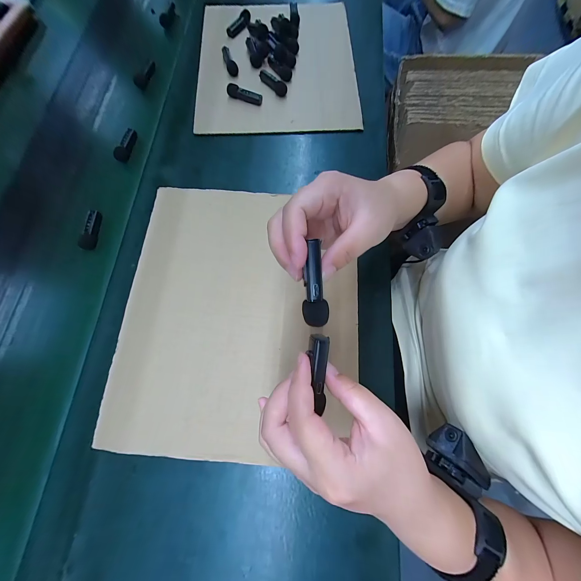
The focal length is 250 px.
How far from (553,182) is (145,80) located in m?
0.64

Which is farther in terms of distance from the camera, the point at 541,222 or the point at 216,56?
the point at 216,56

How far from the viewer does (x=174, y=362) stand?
1.008ft

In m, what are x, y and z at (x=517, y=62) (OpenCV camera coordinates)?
(0.517, -0.518, 0.565)

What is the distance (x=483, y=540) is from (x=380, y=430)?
12.7cm

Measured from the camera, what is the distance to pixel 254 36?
48.3 cm

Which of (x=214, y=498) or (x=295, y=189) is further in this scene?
(x=295, y=189)

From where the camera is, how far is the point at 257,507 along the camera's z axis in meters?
0.28

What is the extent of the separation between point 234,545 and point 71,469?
20.7 cm

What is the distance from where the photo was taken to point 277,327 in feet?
1.04

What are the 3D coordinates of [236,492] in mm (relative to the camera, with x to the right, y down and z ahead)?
(-62, 234, 288)

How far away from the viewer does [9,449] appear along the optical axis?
31.7 cm

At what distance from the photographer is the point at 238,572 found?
0.883 ft

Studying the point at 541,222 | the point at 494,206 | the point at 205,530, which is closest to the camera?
the point at 541,222

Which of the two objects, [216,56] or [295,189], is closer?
[295,189]

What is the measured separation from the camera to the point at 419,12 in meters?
0.71

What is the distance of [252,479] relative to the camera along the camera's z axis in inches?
11.48

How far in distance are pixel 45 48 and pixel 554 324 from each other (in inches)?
43.52

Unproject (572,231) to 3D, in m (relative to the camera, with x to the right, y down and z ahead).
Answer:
(0.192, -0.040, 0.169)

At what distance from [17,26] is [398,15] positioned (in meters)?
0.96

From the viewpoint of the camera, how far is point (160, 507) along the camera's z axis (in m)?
0.28

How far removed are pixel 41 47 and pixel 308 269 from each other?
0.95 m

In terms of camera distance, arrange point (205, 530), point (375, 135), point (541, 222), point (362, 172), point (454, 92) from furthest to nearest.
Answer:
point (454, 92) > point (362, 172) > point (375, 135) > point (205, 530) > point (541, 222)
